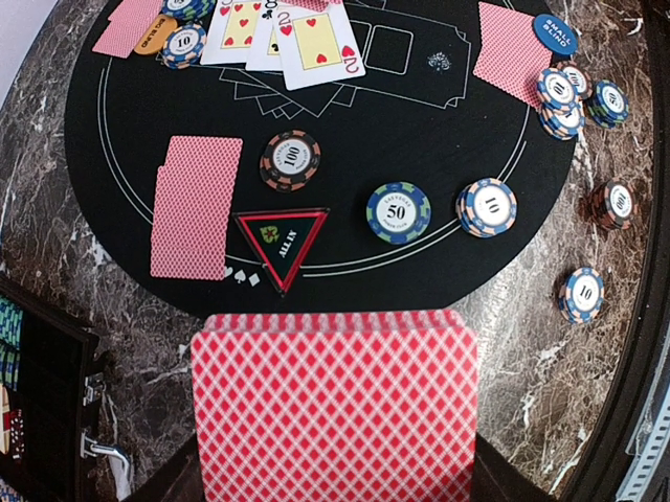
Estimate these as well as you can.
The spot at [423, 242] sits 0.246 metres from the camera.
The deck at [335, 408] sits 0.069 metres from the camera.
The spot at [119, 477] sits 0.240 metres from the camera.
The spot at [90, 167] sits 0.267 metres from the camera.
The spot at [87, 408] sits 0.233 metres from the camera.
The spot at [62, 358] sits 0.237 metres from the camera.
